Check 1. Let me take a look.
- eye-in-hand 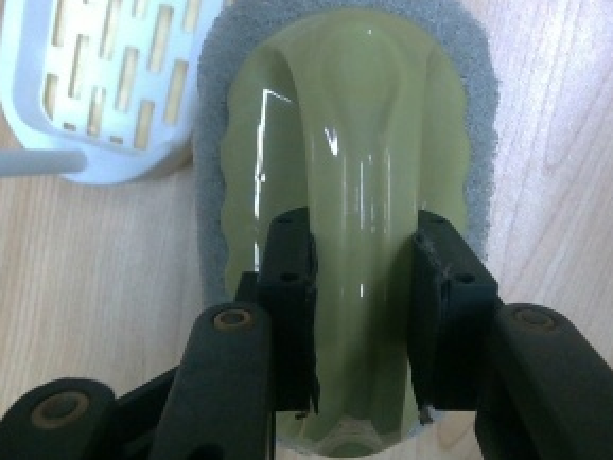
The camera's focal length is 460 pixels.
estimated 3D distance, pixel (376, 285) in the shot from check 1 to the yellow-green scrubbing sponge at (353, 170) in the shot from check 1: 23 millimetres.
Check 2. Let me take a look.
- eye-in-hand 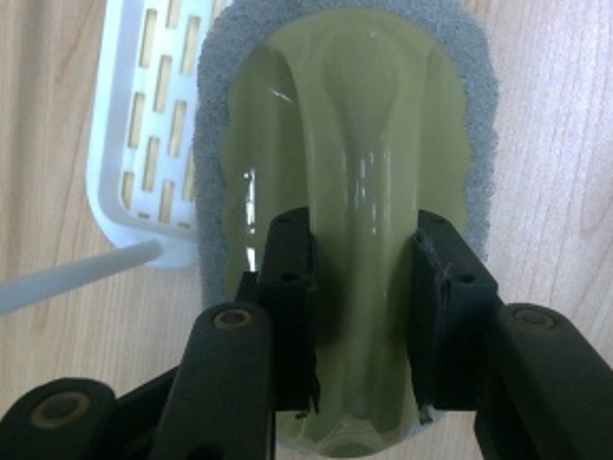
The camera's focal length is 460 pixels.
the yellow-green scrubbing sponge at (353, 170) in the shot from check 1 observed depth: 91 millimetres.
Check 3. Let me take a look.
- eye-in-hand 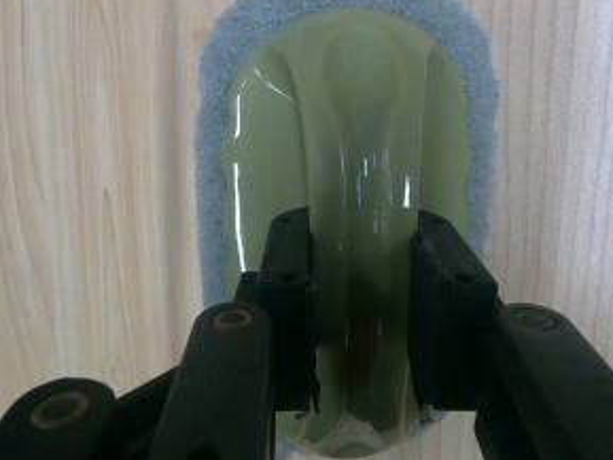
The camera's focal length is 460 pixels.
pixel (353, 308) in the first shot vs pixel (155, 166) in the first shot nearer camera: Pixel (353, 308) in the first shot.
